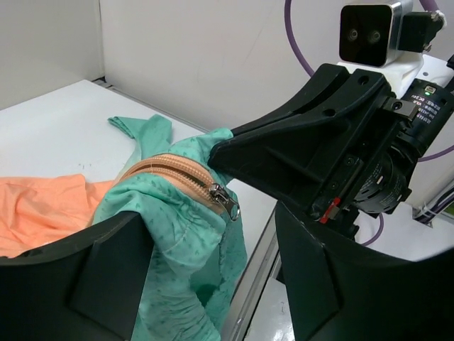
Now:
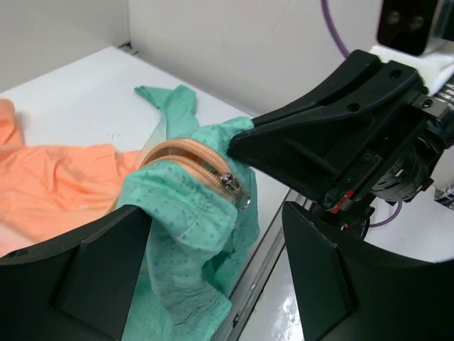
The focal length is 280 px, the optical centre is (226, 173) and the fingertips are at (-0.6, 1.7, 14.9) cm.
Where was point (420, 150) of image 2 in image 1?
[395, 159]
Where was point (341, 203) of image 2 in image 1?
[329, 212]
